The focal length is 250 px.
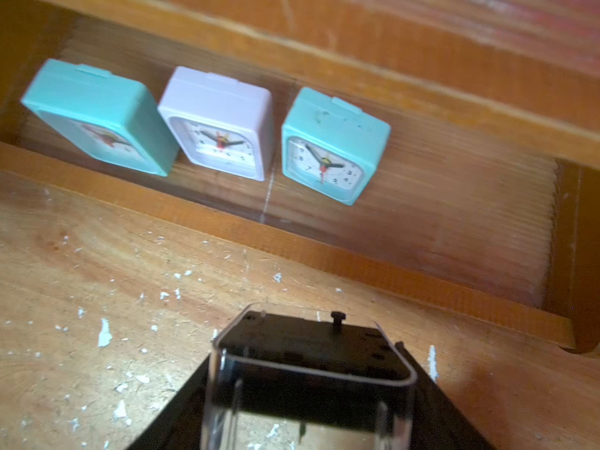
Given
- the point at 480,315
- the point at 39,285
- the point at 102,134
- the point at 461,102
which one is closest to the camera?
the point at 461,102

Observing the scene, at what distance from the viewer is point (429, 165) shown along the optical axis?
22.5 cm

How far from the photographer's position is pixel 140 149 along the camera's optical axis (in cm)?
16.3

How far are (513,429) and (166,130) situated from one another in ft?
1.10

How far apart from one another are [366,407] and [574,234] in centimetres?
24.8

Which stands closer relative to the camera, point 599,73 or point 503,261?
point 599,73

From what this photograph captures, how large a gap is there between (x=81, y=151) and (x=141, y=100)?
0.403 feet

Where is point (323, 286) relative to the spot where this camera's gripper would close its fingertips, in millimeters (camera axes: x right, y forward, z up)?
(16, 113, 1)

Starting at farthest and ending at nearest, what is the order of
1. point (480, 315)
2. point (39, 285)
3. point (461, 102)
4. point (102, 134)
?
point (39, 285), point (480, 315), point (102, 134), point (461, 102)

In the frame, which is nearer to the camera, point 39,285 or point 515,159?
point 39,285

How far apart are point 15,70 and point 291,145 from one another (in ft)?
0.80

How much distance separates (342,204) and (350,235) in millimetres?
27

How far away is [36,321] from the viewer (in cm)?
20.1

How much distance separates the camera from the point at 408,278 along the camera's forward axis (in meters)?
0.19

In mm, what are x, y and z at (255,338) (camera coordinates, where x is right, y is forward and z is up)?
(-13, 75, -31)

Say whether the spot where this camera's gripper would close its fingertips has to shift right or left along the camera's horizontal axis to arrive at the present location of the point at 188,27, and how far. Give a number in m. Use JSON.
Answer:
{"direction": "left", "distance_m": 0.032}

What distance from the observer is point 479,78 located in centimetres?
6.0

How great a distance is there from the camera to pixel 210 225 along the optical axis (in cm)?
19.1

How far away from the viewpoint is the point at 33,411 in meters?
0.19

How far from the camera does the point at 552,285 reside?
20.6cm

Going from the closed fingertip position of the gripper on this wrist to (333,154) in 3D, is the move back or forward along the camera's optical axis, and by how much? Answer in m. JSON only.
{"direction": "forward", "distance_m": 0.053}

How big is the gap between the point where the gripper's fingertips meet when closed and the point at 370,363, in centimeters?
3.3

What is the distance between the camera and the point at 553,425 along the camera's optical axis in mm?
194

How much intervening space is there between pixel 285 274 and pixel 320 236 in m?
0.04

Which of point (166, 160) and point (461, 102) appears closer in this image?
point (461, 102)

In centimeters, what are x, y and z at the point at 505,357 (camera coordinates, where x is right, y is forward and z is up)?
(16.7, 20.1, -10.1)

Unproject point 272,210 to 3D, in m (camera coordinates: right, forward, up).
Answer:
(-0.023, 0.219, 0.012)
